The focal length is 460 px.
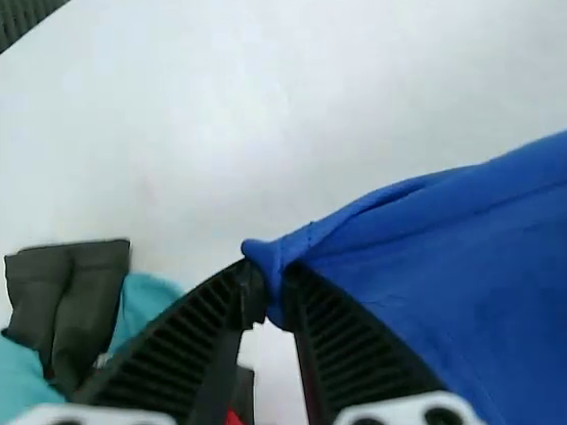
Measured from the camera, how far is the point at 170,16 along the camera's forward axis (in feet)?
1.063

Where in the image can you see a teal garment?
[8,379]

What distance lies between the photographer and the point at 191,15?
0.317 metres

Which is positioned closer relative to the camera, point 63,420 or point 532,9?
point 63,420

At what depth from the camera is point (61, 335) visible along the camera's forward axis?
0.303 metres

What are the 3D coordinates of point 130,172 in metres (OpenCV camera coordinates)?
(-0.108, -0.028, 0.329)

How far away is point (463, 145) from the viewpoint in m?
0.247

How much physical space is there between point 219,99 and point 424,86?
0.428ft

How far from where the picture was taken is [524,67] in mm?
237

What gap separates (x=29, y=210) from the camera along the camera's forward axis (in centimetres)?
36.3

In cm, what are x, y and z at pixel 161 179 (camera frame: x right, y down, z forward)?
(-8.4, -2.3, 31.9)

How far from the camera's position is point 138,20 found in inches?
13.16

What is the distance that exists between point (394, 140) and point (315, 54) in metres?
0.074

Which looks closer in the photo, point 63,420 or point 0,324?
point 63,420

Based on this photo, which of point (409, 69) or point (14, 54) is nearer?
point (409, 69)

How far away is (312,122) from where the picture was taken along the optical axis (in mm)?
279

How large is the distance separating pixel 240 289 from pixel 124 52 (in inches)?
10.87

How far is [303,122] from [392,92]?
5.5cm
